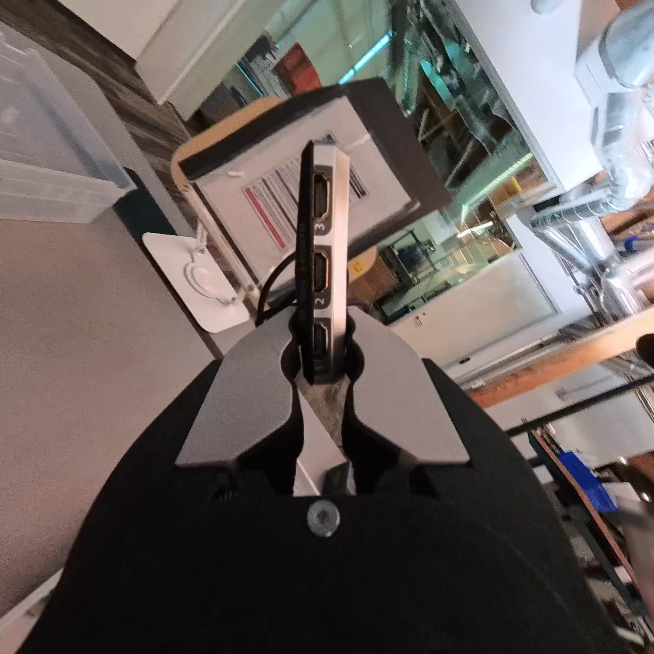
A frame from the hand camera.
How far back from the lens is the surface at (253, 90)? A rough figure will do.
322 cm
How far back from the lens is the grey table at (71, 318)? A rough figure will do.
33 cm
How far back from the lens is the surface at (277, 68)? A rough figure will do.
320 cm
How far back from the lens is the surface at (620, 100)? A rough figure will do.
181 cm
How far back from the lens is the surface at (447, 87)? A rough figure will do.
349 cm
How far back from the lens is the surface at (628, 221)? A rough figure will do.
305 cm
